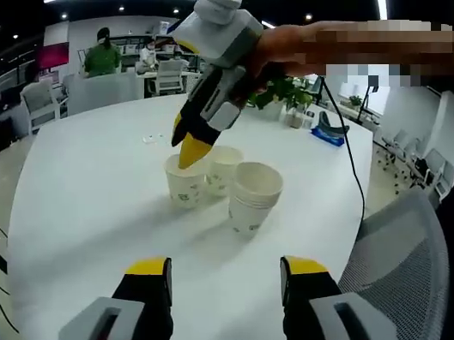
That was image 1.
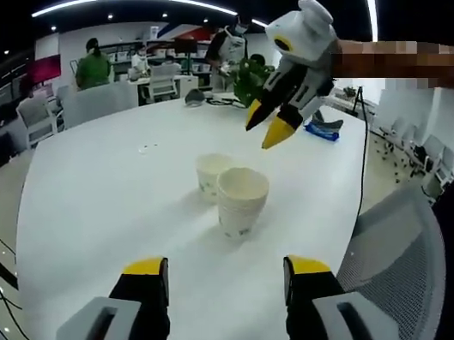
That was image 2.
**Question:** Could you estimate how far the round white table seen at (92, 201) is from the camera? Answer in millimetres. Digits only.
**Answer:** 338

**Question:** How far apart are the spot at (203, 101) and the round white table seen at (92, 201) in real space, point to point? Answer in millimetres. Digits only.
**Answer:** 966

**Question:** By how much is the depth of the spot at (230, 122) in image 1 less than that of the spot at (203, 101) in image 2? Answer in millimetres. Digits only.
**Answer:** 944

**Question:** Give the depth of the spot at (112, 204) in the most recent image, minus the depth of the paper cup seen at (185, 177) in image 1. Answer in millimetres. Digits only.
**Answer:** 71

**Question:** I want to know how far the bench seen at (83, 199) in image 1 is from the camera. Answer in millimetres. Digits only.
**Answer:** 292

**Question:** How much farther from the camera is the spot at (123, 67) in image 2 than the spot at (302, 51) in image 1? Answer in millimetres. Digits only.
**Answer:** 3530

